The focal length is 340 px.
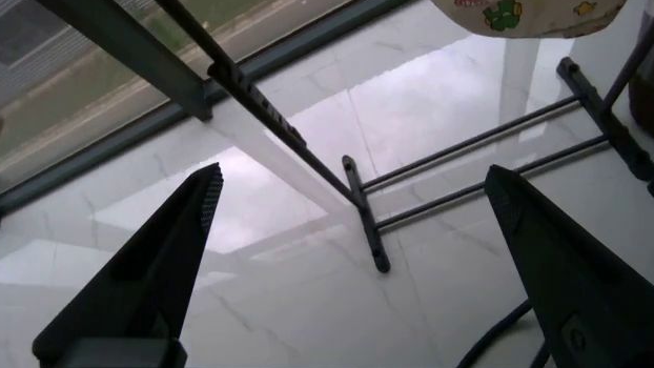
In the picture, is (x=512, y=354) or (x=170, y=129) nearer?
(x=512, y=354)

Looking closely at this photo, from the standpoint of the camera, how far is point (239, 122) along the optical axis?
1440 millimetres

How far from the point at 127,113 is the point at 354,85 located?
3.655ft

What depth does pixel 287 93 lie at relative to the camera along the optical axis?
4.653 feet

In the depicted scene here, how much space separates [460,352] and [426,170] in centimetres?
51.7

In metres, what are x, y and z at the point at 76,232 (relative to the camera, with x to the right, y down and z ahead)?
(-1.160, 0.227, 1.560)

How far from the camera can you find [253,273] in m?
1.145

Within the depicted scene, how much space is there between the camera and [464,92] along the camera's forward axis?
112.8 centimetres

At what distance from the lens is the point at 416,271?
97.5 cm

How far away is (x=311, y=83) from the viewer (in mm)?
1387

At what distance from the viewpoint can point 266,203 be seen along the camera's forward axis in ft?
4.053

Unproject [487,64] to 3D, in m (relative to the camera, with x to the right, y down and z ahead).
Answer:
(0.527, -0.393, 1.130)

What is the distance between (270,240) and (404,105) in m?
0.654

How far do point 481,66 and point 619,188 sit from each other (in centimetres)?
53.2

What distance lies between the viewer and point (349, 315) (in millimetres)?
988

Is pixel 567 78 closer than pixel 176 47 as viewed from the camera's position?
Yes

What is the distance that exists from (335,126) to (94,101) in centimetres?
113.1

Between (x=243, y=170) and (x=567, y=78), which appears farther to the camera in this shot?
(x=243, y=170)

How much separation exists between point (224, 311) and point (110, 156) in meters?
1.071

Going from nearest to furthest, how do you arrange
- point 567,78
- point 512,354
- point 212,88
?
point 512,354
point 567,78
point 212,88

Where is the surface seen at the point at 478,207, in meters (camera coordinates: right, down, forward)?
(0.432, 0.068, 0.981)

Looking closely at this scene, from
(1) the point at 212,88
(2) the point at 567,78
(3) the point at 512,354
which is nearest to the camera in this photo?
(3) the point at 512,354

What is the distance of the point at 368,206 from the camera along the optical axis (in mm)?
1106
